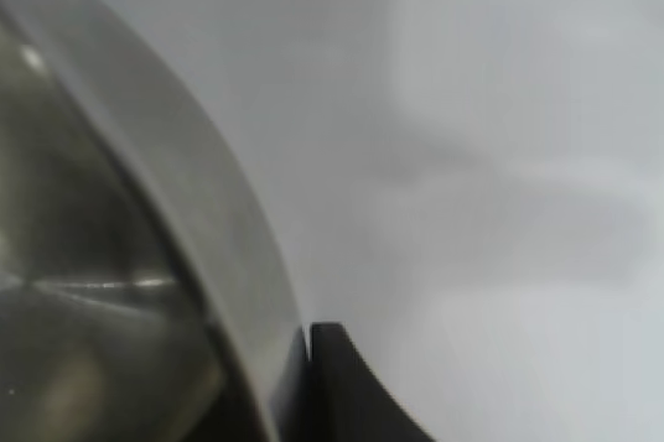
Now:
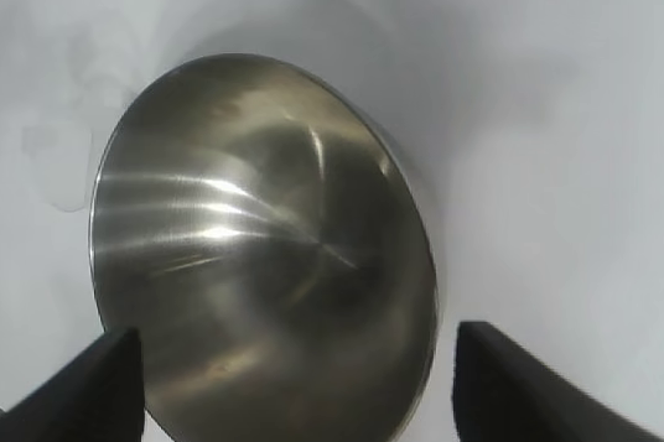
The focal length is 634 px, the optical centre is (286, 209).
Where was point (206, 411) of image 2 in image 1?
out of view
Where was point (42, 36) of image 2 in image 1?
out of view
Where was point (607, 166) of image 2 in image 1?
[554, 49]
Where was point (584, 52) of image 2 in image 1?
out of view
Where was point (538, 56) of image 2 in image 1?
out of view
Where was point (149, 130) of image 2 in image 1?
out of view
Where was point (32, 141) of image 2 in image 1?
out of view
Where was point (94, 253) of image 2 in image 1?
out of view
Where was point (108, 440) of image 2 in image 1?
on the gripper
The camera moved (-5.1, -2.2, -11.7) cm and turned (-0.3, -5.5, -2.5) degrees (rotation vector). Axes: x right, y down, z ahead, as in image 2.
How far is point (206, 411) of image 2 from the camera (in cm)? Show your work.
Same point in image 1: out of view, so can't triangulate
Depth ≈ 33.1 cm
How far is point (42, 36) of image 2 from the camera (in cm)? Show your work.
Same point in image 1: out of view, so can't triangulate
Depth ≈ 46.3 cm
